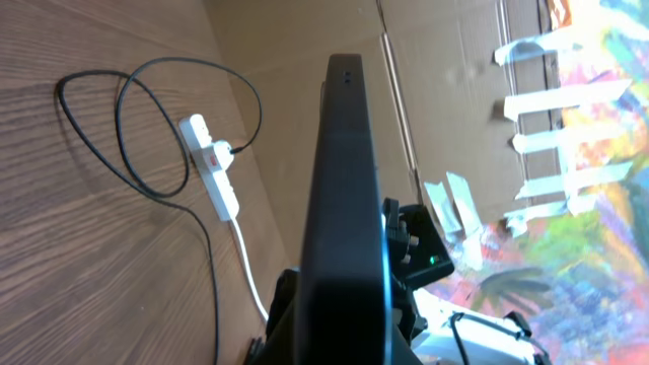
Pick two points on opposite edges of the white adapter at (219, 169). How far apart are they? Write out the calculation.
True size ≈ 20.1 cm
Opposite edges: (195, 115), (238, 211)
Size in pixels = √((238 - 195)² + (211 - 115)²) = 105 px
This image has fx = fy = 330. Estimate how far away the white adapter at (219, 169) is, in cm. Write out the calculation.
Distance = focal length × true size / size in pixels = 330 × 20.1 / 105 = 63.2 cm
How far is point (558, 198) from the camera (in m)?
0.956
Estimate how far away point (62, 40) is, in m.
0.367
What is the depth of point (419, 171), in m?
0.955
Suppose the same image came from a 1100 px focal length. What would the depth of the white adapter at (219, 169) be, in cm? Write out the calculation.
Distance = focal length × true size / size in pixels = 1100 × 20.1 / 105 = 210.6 cm
